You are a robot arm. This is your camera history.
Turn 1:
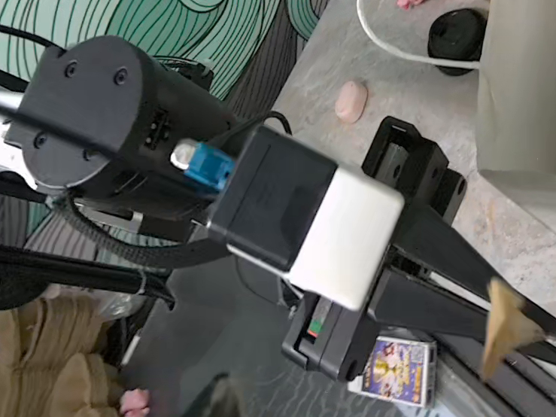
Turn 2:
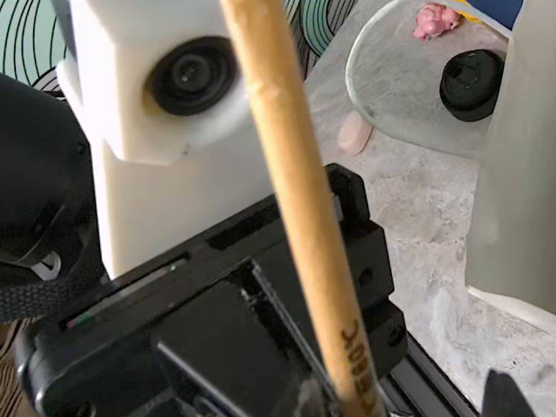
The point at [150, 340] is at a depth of 5.5 inches.
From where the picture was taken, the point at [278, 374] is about 4.8 inches away.
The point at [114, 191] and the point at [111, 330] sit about 1.2 inches from each other.
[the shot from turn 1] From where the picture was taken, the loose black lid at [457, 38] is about 24.1 inches away.
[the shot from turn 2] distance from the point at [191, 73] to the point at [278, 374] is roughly 2.5 inches
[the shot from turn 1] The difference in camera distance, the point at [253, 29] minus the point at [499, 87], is 23.0 inches.
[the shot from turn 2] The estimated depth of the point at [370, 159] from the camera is 27.4 inches.
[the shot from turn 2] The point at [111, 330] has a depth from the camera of 5.5 inches.
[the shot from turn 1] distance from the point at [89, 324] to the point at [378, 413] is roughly 23.8 inches
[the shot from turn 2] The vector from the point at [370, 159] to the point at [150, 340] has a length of 23.1 inches.
